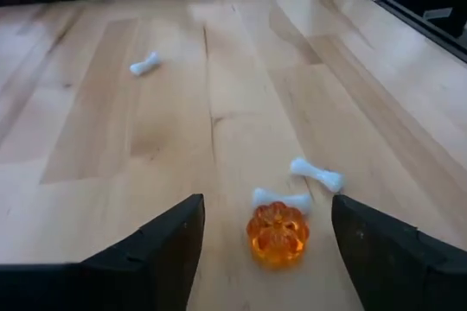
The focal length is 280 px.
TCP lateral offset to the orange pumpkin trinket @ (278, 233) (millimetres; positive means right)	+3
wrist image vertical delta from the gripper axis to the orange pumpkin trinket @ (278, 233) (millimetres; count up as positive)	-7
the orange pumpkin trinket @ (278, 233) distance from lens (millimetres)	105
